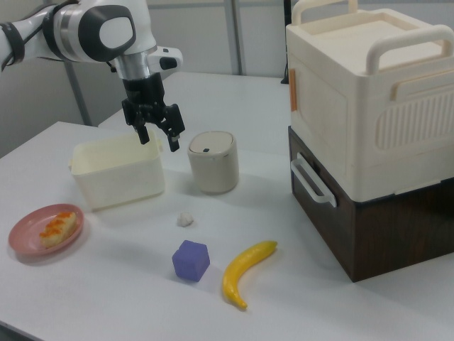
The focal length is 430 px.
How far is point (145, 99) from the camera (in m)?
0.844
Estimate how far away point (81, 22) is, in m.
0.687
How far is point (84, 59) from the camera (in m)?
0.730
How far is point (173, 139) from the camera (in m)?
0.890
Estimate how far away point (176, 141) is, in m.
0.895
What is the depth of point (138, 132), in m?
0.942
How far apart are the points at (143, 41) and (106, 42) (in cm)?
9.9
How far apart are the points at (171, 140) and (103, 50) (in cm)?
24.4
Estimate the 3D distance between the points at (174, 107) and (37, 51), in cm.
26.3
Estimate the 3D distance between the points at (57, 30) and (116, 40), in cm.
9.9
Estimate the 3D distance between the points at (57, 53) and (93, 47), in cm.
9.0
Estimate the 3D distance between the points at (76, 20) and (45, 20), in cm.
8.1
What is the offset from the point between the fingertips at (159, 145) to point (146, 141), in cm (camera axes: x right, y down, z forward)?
-3.4, -1.2, 2.4
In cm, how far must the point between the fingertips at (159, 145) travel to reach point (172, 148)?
5.2
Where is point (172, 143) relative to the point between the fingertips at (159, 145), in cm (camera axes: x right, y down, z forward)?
3.2, -0.3, -4.4
